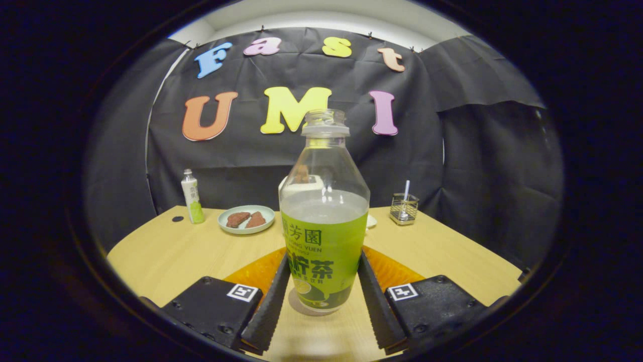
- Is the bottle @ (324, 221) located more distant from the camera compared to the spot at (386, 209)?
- No.
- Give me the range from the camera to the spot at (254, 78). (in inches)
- Roughly 22.2in from the viewpoint.
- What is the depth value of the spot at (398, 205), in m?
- Approximately 0.493m.
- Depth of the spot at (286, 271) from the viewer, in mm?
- Estimated at 103mm.
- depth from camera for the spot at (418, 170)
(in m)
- Somewhere near 0.809m.
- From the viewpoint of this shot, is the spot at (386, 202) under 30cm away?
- No.
